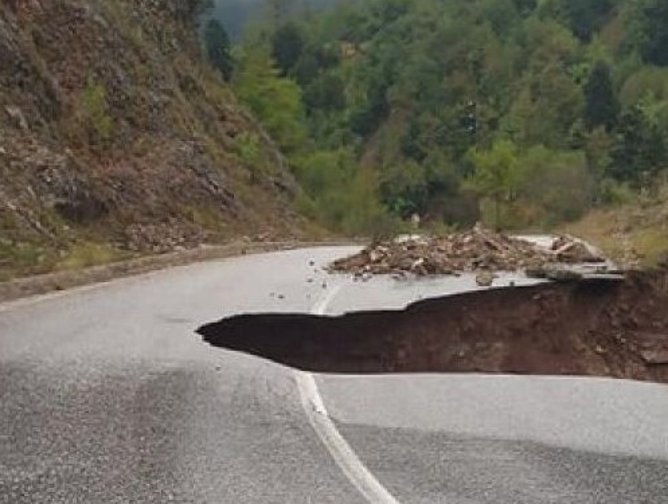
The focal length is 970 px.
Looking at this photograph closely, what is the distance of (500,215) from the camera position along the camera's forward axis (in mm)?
65120

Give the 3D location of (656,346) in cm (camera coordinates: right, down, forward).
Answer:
(553, 161, 1719)

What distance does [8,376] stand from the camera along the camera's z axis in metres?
8.23

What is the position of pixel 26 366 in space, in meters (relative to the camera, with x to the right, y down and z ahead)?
(-2.81, 1.05, 8.76)

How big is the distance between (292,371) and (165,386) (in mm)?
1909

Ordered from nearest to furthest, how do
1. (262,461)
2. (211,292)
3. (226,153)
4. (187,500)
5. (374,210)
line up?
1. (187,500)
2. (262,461)
3. (211,292)
4. (226,153)
5. (374,210)

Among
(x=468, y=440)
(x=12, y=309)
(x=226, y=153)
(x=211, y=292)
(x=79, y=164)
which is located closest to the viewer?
(x=468, y=440)

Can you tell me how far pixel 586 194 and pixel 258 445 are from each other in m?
68.9

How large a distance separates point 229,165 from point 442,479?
35.8 metres

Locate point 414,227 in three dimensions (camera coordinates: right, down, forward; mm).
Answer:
(4291, -1302, 52558)

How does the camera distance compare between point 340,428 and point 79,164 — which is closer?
point 340,428

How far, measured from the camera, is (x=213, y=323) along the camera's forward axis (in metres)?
12.8

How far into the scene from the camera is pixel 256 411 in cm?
782

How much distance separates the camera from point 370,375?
10495 mm

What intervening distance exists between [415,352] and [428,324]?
106 centimetres

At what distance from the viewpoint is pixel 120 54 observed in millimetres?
35650

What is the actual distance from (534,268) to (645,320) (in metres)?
2.41

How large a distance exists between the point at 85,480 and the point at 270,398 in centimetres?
300

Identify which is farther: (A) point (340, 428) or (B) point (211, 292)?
(B) point (211, 292)

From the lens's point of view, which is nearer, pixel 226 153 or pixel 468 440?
pixel 468 440

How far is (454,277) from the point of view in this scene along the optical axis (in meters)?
18.7

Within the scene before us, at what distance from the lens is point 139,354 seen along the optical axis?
10.00 meters

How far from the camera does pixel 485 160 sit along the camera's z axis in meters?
65.7
